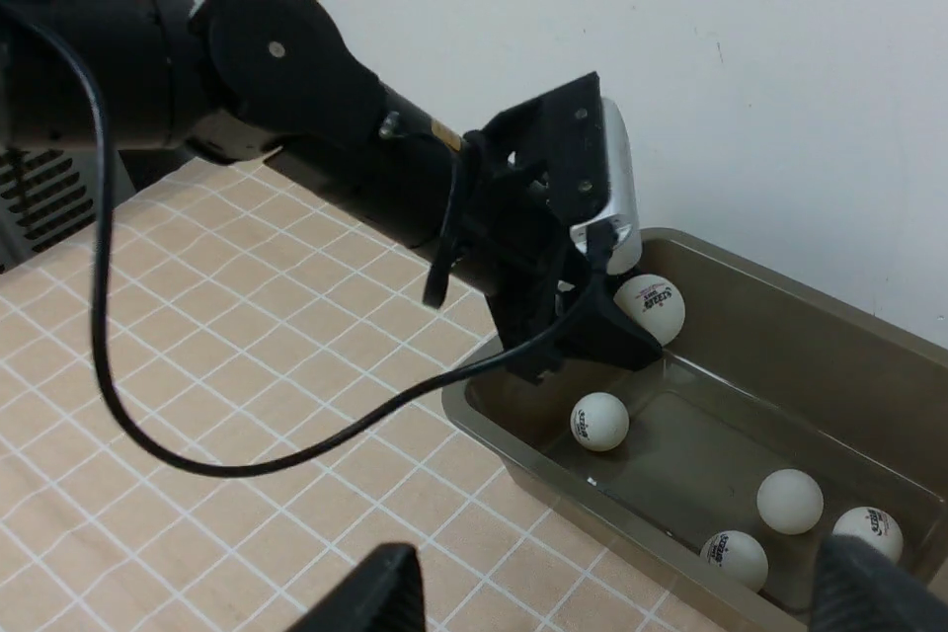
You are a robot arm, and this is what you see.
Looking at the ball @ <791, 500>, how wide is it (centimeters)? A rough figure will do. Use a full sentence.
To fit around the ball @ <791, 500>, the fingers should spread 4 cm.
